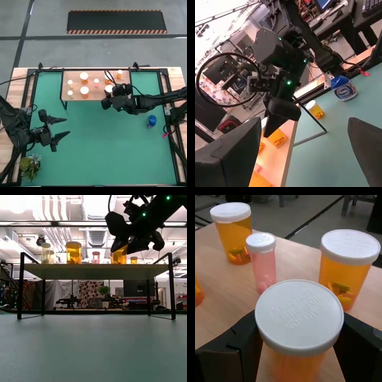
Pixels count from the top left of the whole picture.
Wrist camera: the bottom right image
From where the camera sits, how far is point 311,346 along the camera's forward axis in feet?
0.24

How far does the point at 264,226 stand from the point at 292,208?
0.84 m

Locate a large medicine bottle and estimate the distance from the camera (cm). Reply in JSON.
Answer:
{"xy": [298, 332], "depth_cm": 7.8}

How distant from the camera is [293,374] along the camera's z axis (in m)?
0.10

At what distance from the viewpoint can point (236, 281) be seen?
200mm

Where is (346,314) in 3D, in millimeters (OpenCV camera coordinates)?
(31, 14, 92)

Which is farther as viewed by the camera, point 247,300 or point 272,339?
point 247,300

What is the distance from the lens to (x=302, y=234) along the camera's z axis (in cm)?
229.8

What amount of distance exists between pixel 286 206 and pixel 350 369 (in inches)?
134.32

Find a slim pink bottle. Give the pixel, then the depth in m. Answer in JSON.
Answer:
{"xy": [262, 260], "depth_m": 0.150}

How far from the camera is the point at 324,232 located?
2320 mm

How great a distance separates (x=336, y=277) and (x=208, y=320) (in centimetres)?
12.5

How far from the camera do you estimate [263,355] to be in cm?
13.8

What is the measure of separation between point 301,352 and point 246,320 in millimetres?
30

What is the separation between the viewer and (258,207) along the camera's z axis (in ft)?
10.33

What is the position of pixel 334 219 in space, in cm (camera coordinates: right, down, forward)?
(71.7, -107.2, 261.8)

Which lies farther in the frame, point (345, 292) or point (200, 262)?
point (200, 262)

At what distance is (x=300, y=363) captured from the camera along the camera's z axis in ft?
0.28
